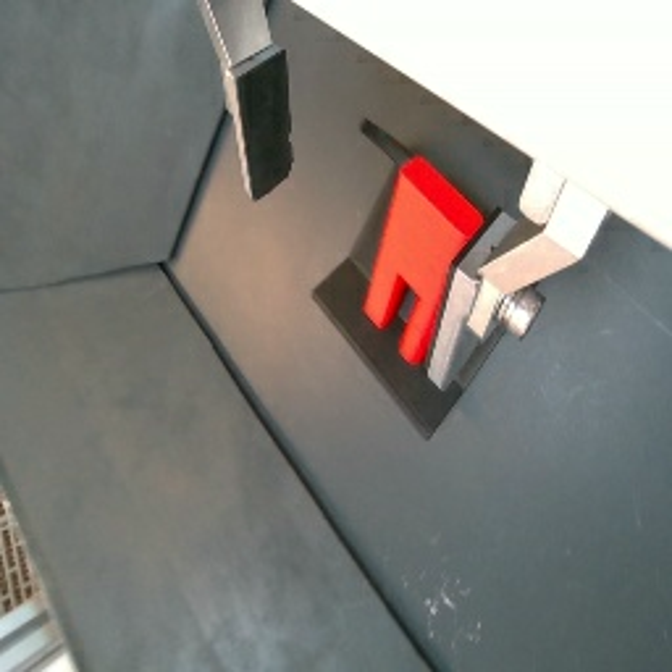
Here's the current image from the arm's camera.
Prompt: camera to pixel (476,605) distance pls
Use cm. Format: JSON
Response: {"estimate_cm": 30.9}

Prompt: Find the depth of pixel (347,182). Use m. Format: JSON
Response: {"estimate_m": 0.335}

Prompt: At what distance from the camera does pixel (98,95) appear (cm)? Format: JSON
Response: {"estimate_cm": 37.1}

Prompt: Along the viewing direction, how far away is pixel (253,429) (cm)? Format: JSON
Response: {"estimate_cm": 38.8}

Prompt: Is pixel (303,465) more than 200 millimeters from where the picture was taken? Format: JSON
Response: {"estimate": true}

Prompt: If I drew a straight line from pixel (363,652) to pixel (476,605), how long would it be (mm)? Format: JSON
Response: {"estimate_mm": 93}

